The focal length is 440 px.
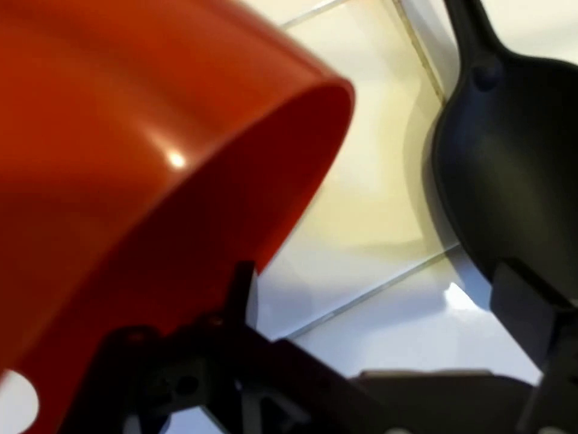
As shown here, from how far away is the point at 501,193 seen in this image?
16.0 cm

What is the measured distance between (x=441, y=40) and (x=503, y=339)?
0.127 meters

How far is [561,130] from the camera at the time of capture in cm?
16.2

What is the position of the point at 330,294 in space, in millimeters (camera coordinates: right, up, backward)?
(17, -32, -179)

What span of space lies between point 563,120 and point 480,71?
3.5 cm

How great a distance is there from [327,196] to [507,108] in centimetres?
7.5

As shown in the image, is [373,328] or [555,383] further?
[373,328]

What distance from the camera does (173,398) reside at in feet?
0.374

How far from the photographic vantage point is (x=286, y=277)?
178mm

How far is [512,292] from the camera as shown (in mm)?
144

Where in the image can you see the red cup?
(57, 156)

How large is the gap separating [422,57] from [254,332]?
0.439 feet

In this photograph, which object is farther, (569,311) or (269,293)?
(269,293)

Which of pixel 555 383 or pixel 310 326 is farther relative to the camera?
pixel 310 326

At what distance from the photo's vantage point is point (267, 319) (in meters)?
0.178

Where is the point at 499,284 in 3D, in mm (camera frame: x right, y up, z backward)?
(73, -23, -152)

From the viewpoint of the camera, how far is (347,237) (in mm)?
179

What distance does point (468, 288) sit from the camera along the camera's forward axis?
183 millimetres
